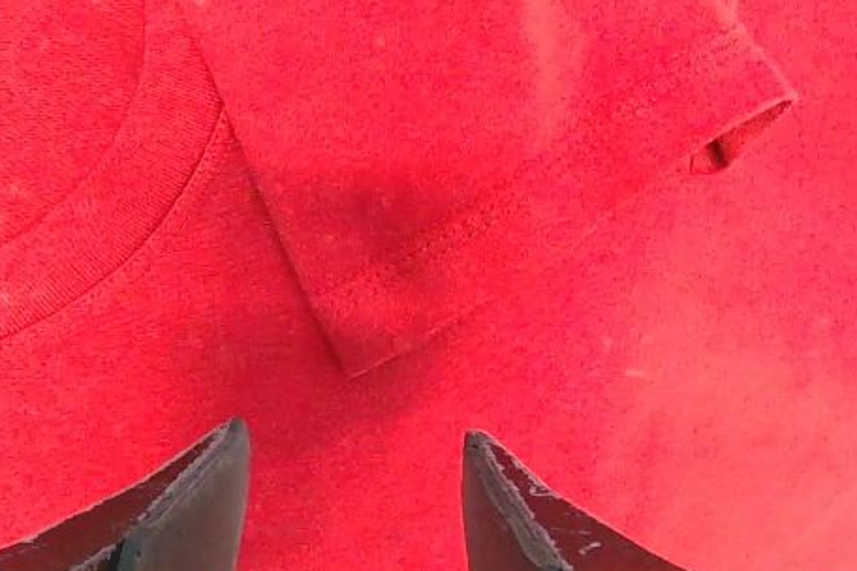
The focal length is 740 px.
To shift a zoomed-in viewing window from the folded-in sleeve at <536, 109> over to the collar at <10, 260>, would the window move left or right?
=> left
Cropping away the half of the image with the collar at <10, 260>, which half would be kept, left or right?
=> right
